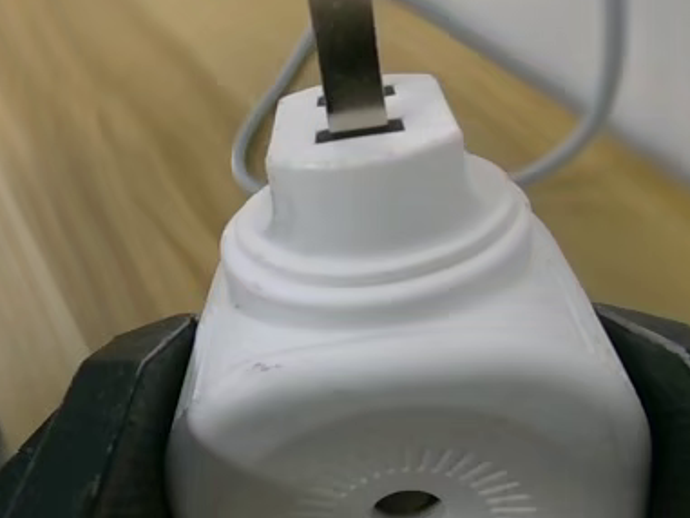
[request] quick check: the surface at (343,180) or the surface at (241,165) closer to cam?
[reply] surface at (343,180)
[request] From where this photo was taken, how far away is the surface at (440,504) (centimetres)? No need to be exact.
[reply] 8
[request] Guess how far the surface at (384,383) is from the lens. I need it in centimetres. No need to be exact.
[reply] 7
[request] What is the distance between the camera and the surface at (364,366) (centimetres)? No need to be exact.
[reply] 7
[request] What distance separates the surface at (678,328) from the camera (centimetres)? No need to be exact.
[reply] 8
